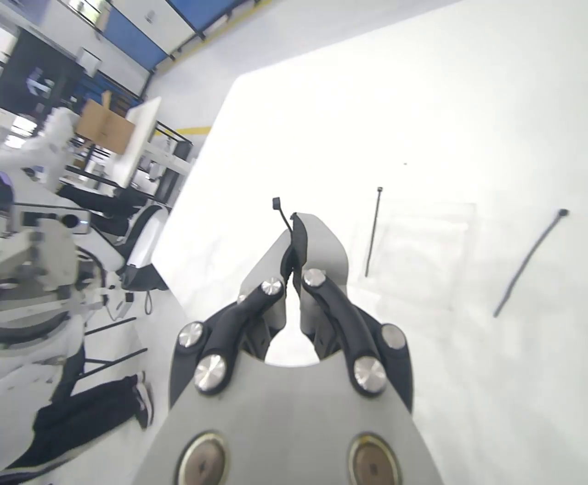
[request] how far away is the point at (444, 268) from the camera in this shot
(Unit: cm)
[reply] About 19.8 cm from the camera.
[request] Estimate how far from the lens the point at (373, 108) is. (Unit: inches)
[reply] Maybe 11.5 in.
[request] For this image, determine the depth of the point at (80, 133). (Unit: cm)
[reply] Close to 117.8 cm.
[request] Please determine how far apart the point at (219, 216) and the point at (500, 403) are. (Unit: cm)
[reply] Straight line: 46.0 cm.
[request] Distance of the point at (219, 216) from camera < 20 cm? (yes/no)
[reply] No
